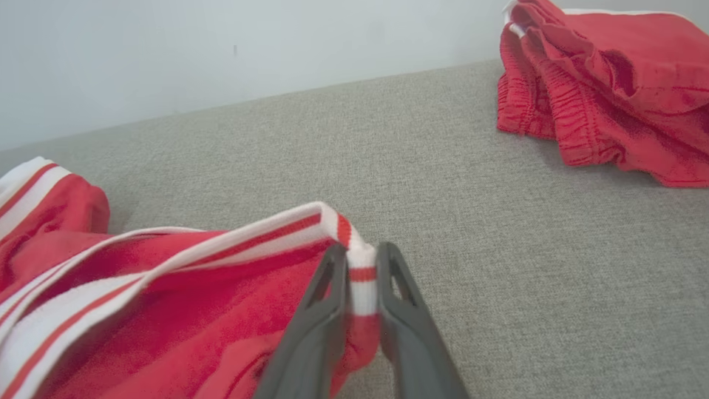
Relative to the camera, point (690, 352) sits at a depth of 12 centimetres.
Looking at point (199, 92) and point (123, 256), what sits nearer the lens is point (123, 256).
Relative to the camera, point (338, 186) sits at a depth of 23 centimetres.
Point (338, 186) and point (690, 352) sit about 19 centimetres from each other.
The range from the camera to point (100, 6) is 46 centimetres.
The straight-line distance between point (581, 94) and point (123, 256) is 23 centimetres.
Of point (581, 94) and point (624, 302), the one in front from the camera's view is point (624, 302).
